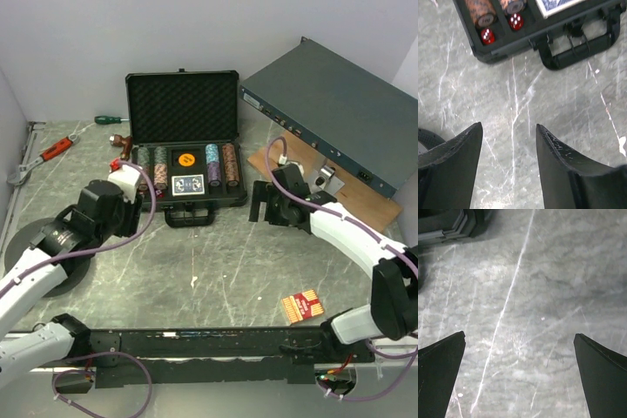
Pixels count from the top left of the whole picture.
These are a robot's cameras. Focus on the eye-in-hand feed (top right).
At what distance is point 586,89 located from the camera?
0.332 meters

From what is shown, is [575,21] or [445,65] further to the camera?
[445,65]

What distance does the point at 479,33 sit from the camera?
0.305m

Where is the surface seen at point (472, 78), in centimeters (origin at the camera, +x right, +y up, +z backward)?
(-9.2, 4.8, -34.4)

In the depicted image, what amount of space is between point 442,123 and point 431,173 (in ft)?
1.008

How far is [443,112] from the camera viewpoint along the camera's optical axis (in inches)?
13.51

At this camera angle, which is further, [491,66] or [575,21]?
[491,66]

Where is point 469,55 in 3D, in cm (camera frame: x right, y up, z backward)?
(-9.8, 9.1, -34.8)

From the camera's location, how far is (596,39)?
314 mm

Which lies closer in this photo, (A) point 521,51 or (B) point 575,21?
(B) point 575,21

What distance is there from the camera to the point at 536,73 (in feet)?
1.111

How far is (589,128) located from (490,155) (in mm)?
181

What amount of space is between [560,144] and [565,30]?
257 millimetres

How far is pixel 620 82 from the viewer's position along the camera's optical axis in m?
0.330

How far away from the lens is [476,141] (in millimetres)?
124

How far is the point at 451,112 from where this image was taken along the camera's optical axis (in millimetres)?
342

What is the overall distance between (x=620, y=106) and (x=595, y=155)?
0.094 meters
